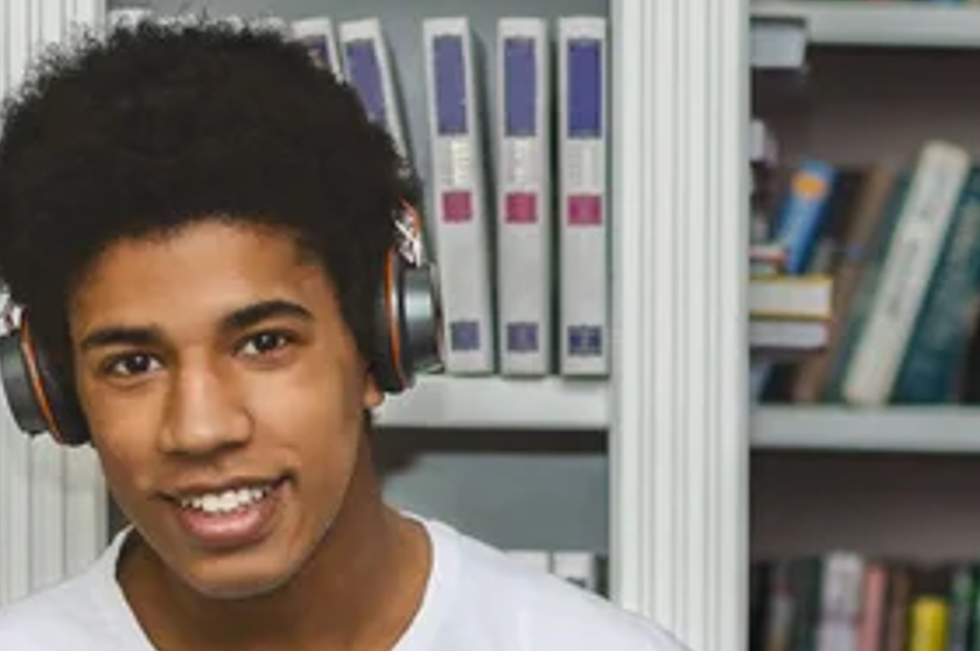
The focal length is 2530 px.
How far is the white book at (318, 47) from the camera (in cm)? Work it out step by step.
Opposite edges: (326, 17), (326, 71)
True size ~ 4.3 cm
Size in the image = 71 - 17 = 54 px
Depth = focal length * true size / size in the image = 2530 * 4.3 / 54 = 201.5 cm
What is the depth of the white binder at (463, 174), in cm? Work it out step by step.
Opposite edges: (447, 19), (472, 376)
True size ~ 28.8 cm
Size in the image = sqrt((472 - 447)**2 + (376 - 19)**2) = 358 px
Depth = focal length * true size / size in the image = 2530 * 28.8 / 358 = 203.5 cm
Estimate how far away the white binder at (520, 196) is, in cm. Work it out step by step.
Opposite edges: (525, 19), (523, 376)
True size ~ 28.7 cm
Size in the image = sqrt((525 - 523)**2 + (376 - 19)**2) = 357 px
Depth = focal length * true size / size in the image = 2530 * 28.7 / 357 = 203.4 cm
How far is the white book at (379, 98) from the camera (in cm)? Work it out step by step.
Opposite edges: (375, 18), (407, 160)
True size ~ 11.7 cm
Size in the image = sqrt((407 - 375)**2 + (160 - 18)**2) = 146 px
Depth = focal length * true size / size in the image = 2530 * 11.7 / 146 = 202.7 cm
